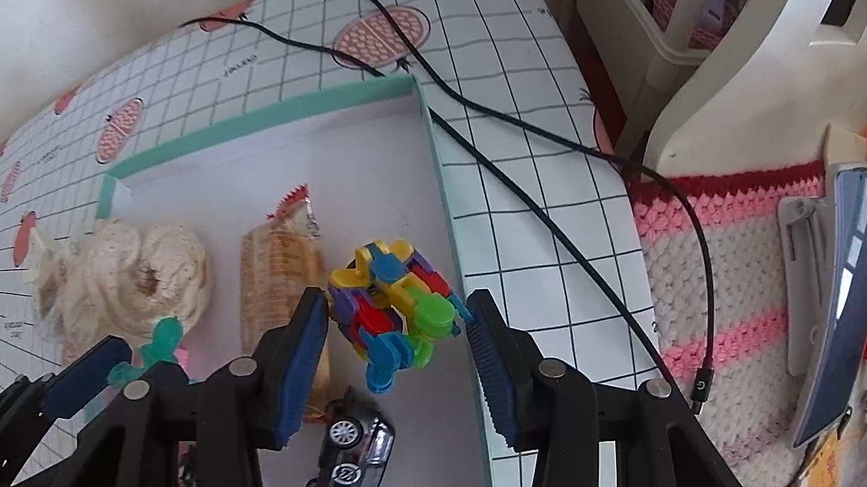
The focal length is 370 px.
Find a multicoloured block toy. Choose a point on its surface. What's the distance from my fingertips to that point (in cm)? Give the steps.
Where the fingertips would meet: at (395, 302), depth ≈ 12.9 cm
Multicoloured block toy: at (392, 308), depth ≈ 10.6 cm
Ahead = object depth - fingertip depth = 10.6 - 12.9 = -2.3 cm
Right of the fingertips ≈ -0.1 cm
Down from the fingertips ≈ -0.5 cm
Total distance = √(ahead² + right² + down²) = √((-2.3)² + (-0.1)² + (-0.5)²) = 2.4 cm
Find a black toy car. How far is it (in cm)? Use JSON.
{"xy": [347, 467], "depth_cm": 11.2}
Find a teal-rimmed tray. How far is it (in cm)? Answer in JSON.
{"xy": [265, 127], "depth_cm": 20.3}
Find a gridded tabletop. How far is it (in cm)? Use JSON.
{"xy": [504, 239], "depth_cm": 16.8}
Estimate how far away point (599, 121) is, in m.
0.18
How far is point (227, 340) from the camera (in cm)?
17.2
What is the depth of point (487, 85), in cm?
20.5
